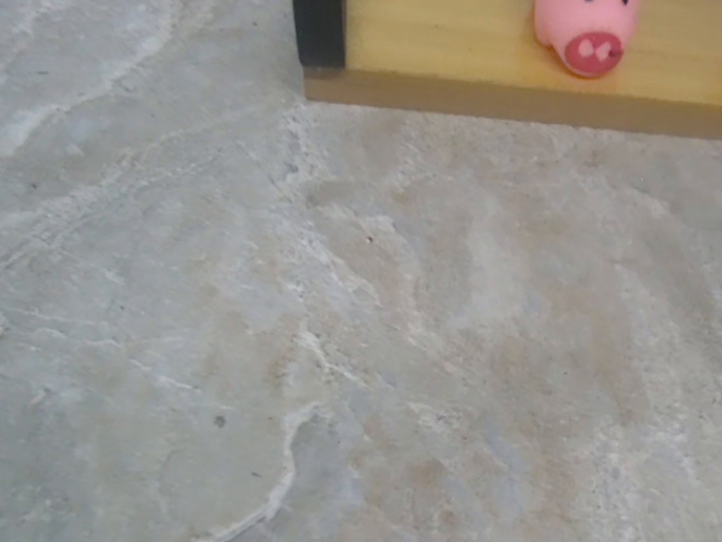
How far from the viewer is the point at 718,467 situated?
0.151 metres

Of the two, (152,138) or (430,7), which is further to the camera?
(430,7)

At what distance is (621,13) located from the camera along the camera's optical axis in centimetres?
21.0

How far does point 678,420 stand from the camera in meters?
0.160

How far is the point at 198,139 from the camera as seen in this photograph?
21.8 centimetres

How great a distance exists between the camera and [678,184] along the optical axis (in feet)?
0.698

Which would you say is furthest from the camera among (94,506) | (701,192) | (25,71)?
(25,71)

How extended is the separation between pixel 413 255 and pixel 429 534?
0.240 ft

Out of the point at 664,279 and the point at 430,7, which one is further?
the point at 430,7

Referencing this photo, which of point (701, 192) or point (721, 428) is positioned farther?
point (701, 192)

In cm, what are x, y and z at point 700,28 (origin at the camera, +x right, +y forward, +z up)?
(11.8, 24.4, 7.8)

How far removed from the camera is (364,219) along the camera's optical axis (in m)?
0.200

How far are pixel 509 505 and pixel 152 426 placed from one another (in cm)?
7.8

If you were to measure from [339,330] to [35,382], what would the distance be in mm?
64

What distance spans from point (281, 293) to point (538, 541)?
0.085 m

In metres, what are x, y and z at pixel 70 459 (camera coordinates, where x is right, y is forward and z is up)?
(-0.057, 0.156, -0.037)

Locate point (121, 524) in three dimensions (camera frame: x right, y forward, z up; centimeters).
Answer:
(-4.6, 14.7, -4.8)

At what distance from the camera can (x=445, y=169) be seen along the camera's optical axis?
0.698 feet

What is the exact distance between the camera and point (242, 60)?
0.240 meters

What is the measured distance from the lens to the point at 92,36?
0.243 m

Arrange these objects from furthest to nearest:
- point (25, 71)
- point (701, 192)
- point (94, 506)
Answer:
1. point (25, 71)
2. point (701, 192)
3. point (94, 506)

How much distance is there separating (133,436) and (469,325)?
79 mm
